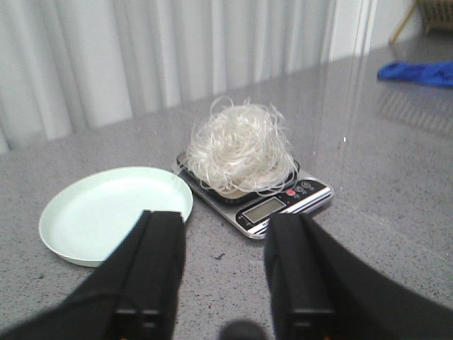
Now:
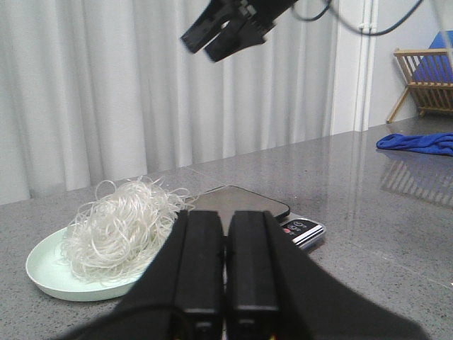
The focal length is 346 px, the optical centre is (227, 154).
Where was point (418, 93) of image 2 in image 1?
[426, 8]
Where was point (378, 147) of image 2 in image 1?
[379, 78]
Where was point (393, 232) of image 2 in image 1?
[390, 190]
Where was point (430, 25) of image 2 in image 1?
out of view
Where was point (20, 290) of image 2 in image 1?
[6, 270]
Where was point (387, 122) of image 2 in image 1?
[390, 43]
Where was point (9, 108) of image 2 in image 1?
out of view
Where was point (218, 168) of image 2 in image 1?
[208, 107]
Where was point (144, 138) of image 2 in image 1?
[126, 77]
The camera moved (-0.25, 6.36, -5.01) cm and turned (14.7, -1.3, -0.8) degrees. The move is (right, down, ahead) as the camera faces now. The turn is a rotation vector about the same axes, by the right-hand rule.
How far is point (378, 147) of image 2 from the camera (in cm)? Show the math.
In image 1: (379, 78)
Lens distortion: small
Corrected for the turn = (379, 78) rotated by (-14.7, 1.3, 0.8) degrees = (385, 170)
Shift in y = 170 - 147 = 23 px
Pixels from centre = 170 - 154 = 16 px
Depth = (focal length * move down - pixels from centre * move ahead) / shift = (346 * 6.36 - 16 * (-5.01)) / 23 = (2200.56 - (-80.16)) / 23 = 2280.72 / 23 = 99.2 cm
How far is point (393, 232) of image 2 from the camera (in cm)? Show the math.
In image 1: (390, 190)
Lens distortion: small
Corrected for the turn = (390, 190) rotated by (-14.7, 1.3, 0.8) degrees = (409, 288)
Shift in y = 288 - 232 = 56 px
Pixels from centre = 288 - 154 = 134 px
Depth = (focal length * move down - pixels from centre * move ahead) / shift = (346 * 6.36 - 134 * (-5.01)) / 56 = (2200.56 - (-671.34)) / 56 = 2871.9 / 56 = 51.3 cm
